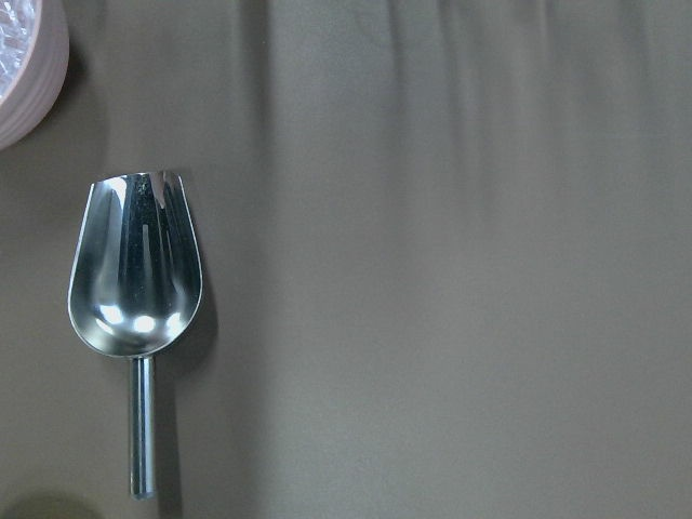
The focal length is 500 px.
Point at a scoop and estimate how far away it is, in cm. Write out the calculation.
Position in the image: (135, 280)
Edge pixels: (70, 318), (174, 340)
Size in the image = √((174 − 70)² + (340 − 318)²) = 106 px
Physical size ≈ 7.5 cm
Depth = focal length × physical size / size in the image = 500 × 7.5 / 106 = 35.4 cm
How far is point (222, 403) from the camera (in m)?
0.39
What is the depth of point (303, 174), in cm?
40.3
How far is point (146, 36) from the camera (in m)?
0.41
